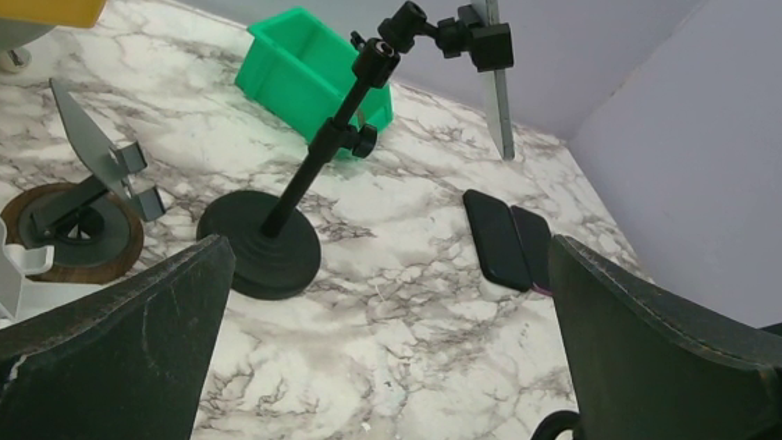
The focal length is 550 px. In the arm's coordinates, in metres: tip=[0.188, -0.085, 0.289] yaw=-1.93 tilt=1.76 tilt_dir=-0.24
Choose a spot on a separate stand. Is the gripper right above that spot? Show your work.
Separate stand: pixel (91, 220)
Spot straight below the gripper: below the image
Gap right in the image: about -0.112 m
Gap up in the image: about 0.194 m
Image right, in the arm's axes = (cos(yaw), sin(yaw)) = (cos(-1.93), sin(-1.93)) = (-0.352, -0.936)
Image up, in the arm's axes = (-sin(yaw), cos(yaw)) = (0.936, -0.352)
Move = gap right * image right + gap up * image up = -0.112 * (-0.352, -0.936) + 0.194 * (0.936, -0.352) = (0.221, 0.037) m
Goal = tip + move = (0.188, -0.085) + (0.221, 0.037) = (0.409, -0.048) m
Length of the move = sqrt(0.221^2 + 0.037^2) = 0.224 m
Lined up (within 0.02 m)? 0.224 >= 0.02, so no
